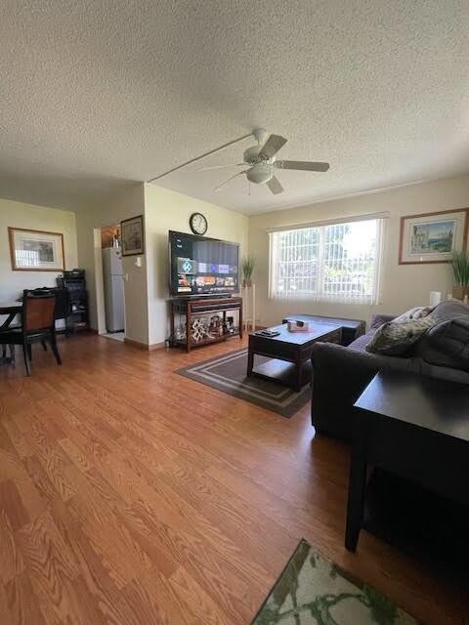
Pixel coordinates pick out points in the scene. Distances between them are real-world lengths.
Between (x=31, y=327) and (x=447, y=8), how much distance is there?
398 centimetres

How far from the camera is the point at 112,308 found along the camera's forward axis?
4742 millimetres

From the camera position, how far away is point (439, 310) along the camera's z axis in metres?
1.90

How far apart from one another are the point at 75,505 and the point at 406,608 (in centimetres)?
137

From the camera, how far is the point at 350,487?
38.0 inches

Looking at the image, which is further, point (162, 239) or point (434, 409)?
point (162, 239)

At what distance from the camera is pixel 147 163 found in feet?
9.25

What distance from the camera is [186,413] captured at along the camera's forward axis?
1.99 meters

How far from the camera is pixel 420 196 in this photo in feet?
11.3

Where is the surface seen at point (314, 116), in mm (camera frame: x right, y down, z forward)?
(631, -1553, 1991)

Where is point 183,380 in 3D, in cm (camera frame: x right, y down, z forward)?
(-54, 71, 263)

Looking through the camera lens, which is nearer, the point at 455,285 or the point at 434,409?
the point at 434,409

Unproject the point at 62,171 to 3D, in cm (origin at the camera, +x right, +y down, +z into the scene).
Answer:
(-207, -169, 301)

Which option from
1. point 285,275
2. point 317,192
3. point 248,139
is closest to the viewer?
point 248,139

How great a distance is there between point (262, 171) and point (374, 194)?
260cm

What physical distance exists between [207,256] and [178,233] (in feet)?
2.04

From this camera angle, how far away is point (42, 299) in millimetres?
2826

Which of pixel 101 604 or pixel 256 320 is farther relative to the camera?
pixel 256 320

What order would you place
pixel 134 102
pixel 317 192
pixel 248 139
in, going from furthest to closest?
pixel 317 192 > pixel 248 139 > pixel 134 102

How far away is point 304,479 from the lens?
1.35 m

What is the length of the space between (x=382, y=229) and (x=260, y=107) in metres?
2.71

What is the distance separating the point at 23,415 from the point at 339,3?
10.5 ft

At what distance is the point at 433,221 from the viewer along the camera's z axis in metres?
3.36
